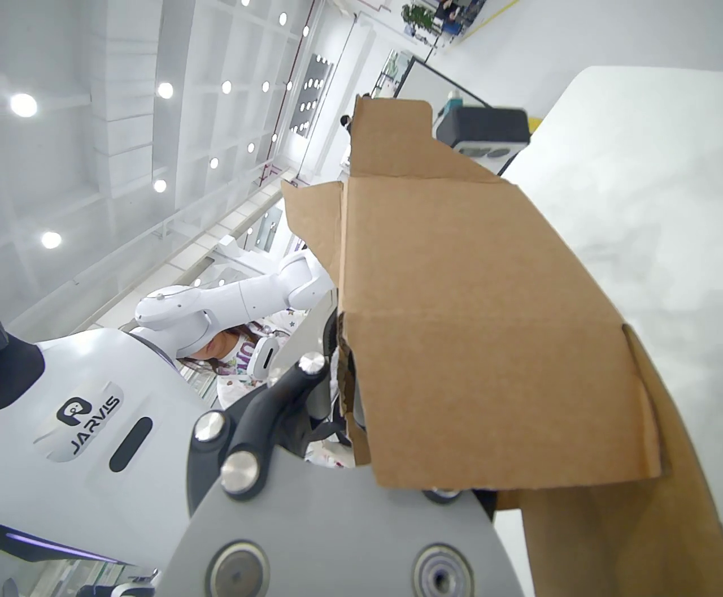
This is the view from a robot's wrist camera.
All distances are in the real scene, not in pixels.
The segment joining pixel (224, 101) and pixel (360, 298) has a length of 639.8 centimetres.
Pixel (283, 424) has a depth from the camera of 6.9 centimetres.
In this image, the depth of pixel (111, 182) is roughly 387.1 centimetres.
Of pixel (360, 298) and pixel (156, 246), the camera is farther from pixel (156, 246).
